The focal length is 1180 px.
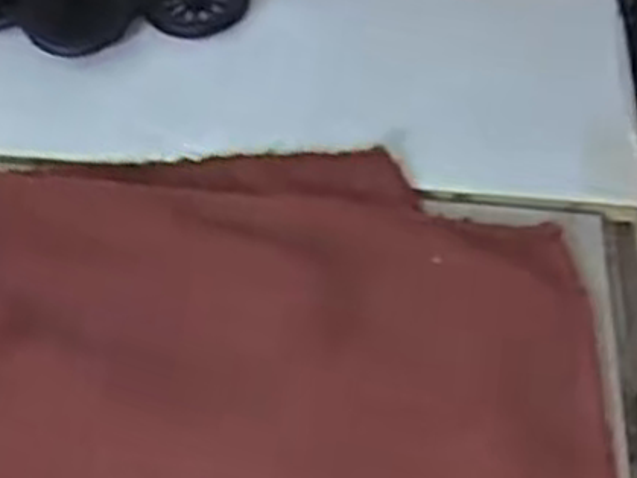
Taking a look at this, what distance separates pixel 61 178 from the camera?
362 millimetres

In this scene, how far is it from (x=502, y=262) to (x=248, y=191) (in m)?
0.081

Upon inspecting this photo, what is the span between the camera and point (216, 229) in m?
0.351

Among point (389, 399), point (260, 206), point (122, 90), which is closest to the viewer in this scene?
point (389, 399)

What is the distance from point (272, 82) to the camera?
0.417 metres

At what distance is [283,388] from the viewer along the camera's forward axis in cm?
32.1

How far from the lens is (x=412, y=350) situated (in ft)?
1.086

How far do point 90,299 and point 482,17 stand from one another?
18.4 centimetres

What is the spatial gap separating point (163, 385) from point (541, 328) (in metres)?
0.109

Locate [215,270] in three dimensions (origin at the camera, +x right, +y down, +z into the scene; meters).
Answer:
(-0.030, 0.009, 0.340)

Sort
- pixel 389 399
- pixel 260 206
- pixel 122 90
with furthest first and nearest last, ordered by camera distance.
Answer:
pixel 122 90 > pixel 260 206 > pixel 389 399

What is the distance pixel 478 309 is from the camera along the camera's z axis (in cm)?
33.9

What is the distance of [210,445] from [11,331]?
0.215ft

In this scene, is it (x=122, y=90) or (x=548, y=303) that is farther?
(x=122, y=90)

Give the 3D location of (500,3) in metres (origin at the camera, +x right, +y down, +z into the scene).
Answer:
(0.068, -0.087, 0.433)

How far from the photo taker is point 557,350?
1.108 ft

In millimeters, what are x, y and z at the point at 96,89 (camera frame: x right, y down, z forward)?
(-77, -52, 405)

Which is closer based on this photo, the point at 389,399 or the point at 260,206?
the point at 389,399

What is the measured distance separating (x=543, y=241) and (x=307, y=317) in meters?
0.079

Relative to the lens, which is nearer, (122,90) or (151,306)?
(151,306)

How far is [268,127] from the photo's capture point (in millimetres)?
424

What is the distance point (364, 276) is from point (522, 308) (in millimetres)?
46

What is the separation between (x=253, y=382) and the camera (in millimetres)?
322
